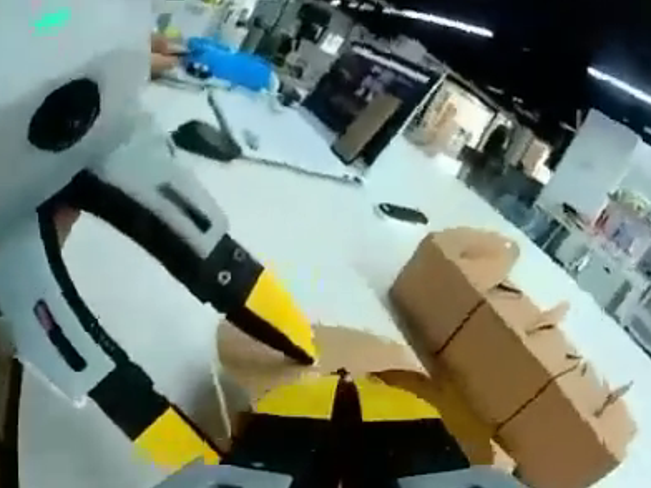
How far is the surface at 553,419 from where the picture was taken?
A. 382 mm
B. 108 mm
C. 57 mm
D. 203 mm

D

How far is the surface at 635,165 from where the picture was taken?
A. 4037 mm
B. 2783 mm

B

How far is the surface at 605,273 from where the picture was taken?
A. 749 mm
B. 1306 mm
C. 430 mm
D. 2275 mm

D

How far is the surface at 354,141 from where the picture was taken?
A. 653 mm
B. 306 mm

A

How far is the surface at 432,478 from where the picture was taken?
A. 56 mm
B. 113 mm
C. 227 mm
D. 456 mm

A

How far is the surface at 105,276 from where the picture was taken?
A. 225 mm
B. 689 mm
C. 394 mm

A

